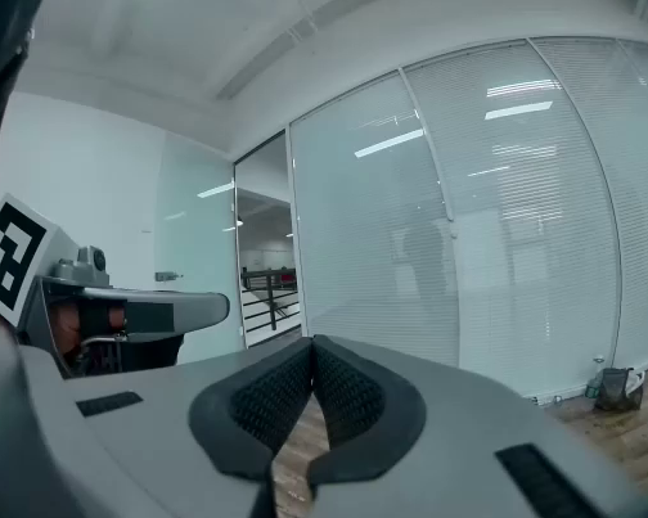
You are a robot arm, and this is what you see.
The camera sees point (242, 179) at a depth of seven feet.
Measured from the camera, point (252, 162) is seven feet away.
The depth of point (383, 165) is four feet.
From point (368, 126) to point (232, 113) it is seven feet.
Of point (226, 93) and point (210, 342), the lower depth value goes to point (210, 342).
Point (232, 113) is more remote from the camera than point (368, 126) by three feet.
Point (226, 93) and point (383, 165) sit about nine feet from each other.
